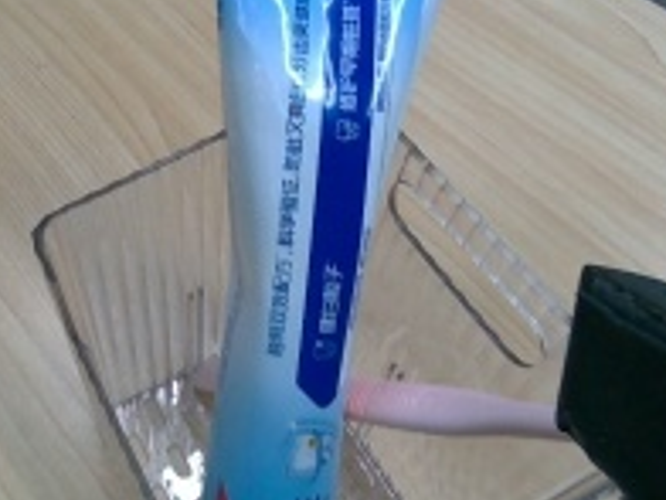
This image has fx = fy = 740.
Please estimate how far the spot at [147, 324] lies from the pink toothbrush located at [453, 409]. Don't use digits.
Ten centimetres

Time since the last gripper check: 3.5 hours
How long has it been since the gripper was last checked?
It has been 3.5 hours since the last gripper check.

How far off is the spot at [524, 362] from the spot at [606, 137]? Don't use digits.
Twenty-two centimetres

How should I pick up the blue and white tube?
Gently, without squeezing it hard.

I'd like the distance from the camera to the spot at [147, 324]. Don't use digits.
Twenty-two centimetres

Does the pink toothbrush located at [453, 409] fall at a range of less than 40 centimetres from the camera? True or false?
True

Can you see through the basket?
Yes, it's clear.

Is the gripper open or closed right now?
I can't tell, because only a dark part at the right edge is in view.

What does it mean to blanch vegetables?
Boil briefly, then chill in ice water.

